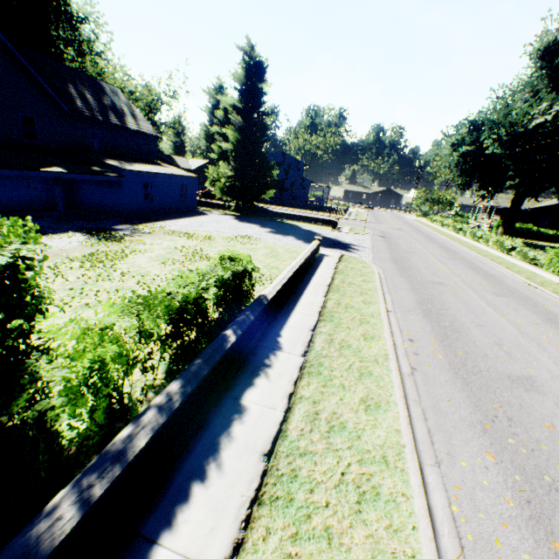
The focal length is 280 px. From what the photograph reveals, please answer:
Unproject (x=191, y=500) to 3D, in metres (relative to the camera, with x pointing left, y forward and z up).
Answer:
(1.05, 3.35, -2.65)

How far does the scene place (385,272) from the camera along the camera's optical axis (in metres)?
14.9

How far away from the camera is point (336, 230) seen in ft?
91.5

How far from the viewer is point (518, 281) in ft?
54.4

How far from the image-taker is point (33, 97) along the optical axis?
18453 mm

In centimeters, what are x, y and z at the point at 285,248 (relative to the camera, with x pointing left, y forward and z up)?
(-36, 1756, 195)

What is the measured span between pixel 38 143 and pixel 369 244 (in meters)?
24.9

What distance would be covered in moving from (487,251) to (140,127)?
35.4 m

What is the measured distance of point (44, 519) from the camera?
2406mm

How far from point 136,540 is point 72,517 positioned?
2.80ft

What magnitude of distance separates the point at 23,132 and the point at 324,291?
22.7 meters

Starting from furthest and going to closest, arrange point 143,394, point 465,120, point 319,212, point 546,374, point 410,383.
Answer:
1. point 319,212
2. point 465,120
3. point 546,374
4. point 410,383
5. point 143,394

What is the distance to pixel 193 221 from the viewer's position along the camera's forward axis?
75.9ft

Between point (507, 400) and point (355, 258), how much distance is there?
11562 millimetres

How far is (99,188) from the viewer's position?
21281 mm

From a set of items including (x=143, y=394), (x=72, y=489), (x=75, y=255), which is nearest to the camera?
(x=72, y=489)

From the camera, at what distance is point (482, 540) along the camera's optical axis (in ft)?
11.2

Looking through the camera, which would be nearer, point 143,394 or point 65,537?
point 65,537

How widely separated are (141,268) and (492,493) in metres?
11.6

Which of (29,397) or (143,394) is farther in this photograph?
(143,394)

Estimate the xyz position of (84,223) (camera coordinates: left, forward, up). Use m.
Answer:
(12.30, 17.61, 3.55)

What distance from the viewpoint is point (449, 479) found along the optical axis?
413 centimetres
